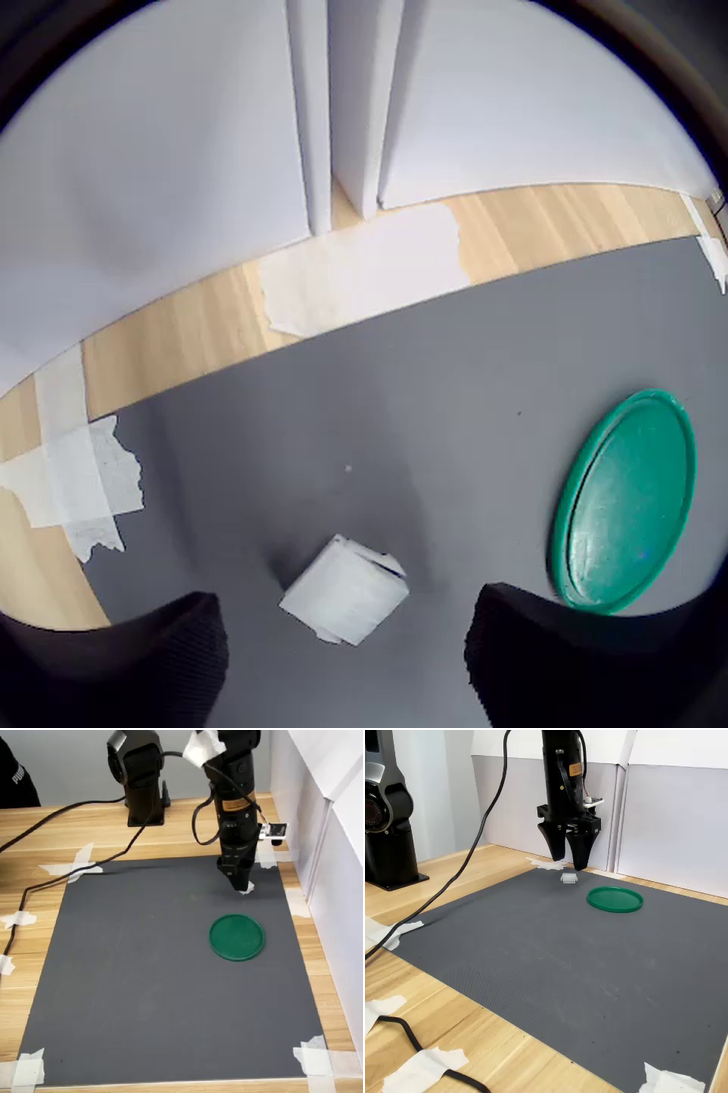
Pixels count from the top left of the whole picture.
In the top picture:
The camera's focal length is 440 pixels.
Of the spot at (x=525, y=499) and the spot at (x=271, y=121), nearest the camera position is the spot at (x=271, y=121).
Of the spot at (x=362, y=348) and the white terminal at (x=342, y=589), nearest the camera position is the white terminal at (x=342, y=589).
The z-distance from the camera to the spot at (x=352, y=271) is 0.12 m.
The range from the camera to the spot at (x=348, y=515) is 0.11 m.
